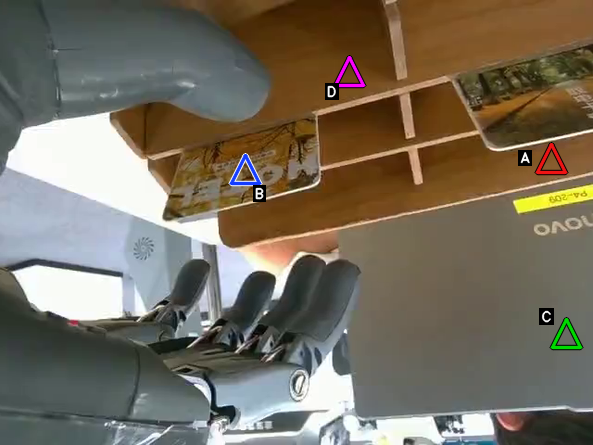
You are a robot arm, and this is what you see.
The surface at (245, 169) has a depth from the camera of 13.7 cm.
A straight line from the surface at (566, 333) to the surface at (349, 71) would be 23.8 cm long.
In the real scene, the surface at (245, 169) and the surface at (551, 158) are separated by 12.3 cm, point to point.
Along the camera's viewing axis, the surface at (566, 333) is 27.1 cm out.
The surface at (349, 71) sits 14.3 cm from the camera.
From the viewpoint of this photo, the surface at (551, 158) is 16.7 cm away.
